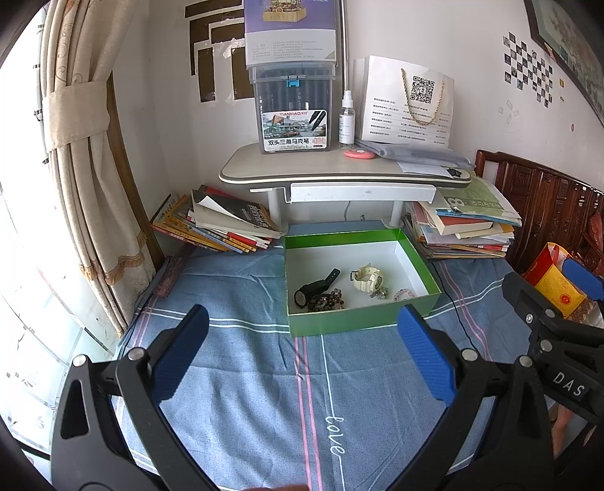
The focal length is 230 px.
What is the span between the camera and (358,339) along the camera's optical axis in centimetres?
37.6

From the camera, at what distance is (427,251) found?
20.65 inches

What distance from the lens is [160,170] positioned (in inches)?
20.86

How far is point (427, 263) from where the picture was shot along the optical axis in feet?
1.635

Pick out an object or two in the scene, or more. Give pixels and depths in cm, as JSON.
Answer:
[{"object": "blue sheet", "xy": [244, 397], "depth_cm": 29.3}]

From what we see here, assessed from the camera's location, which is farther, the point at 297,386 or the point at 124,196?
the point at 124,196

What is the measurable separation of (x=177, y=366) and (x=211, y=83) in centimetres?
60.0

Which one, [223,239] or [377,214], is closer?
[223,239]

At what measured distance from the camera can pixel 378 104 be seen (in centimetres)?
40.9

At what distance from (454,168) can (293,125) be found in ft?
1.070

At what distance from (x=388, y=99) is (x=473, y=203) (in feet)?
0.992

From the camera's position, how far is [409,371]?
31.4 centimetres

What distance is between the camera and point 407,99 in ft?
1.260

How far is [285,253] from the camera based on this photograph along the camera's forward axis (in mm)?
474

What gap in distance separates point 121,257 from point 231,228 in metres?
0.250

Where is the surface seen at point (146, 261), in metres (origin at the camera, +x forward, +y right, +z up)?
(0.430, -0.343, -0.048)

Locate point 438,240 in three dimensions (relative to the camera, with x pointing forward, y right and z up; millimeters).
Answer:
(465, 310, 0)
